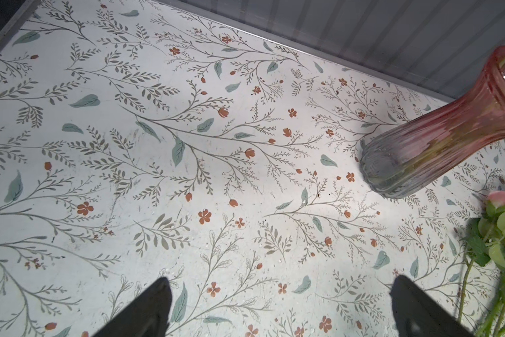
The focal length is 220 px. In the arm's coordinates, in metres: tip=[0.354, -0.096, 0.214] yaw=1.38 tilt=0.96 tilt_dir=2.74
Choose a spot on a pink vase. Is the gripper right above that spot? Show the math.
Pink vase: at (411, 155)
Where the gripper would land: (230, 285)
Offset right in the picture ≈ 0.217 m
Offset up in the picture ≈ 0.145 m
Picture right, in the arm's axes = (cos(yaw), sin(yaw)) = (cos(1.38), sin(1.38)) = (0.190, 0.982)
Picture up, in the arm's axes = (-sin(yaw), cos(yaw)) = (-0.982, 0.190)
Move = offset right * picture right + offset up * picture up = 0.217 * (0.190, 0.982) + 0.145 * (-0.982, 0.190) = (-0.101, 0.241) m
Target = tip + move = (0.354, -0.096) + (-0.101, 0.241) = (0.253, 0.145) m
Distance to move = sqrt((-0.101)^2 + 0.241^2) = 0.261 m
Lined up (within 0.02 m)? 0.261 >= 0.02, so no
